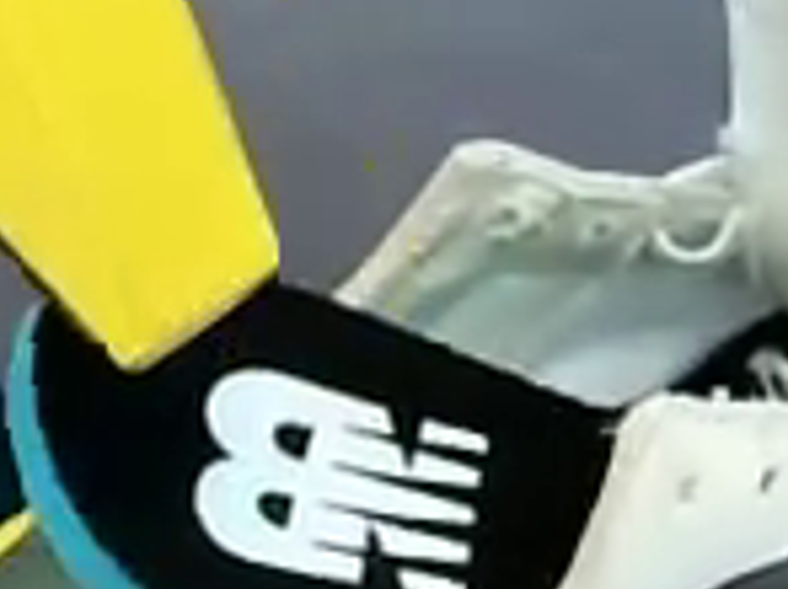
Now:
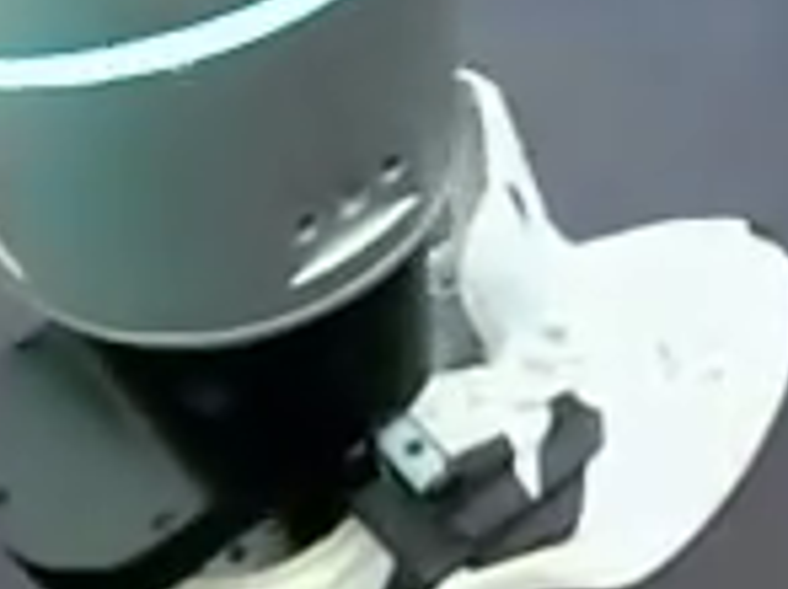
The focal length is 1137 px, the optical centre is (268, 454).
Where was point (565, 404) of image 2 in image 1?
out of view
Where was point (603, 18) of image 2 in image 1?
out of view
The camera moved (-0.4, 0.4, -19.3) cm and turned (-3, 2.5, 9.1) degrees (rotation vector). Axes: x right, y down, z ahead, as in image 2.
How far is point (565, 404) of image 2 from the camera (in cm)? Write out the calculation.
Match in image 1: out of view, so can't triangulate
Estimated depth ~ 35.2 cm
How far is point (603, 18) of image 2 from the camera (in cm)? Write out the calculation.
Match in image 1: out of view, so can't triangulate
Estimated depth ~ 60.5 cm
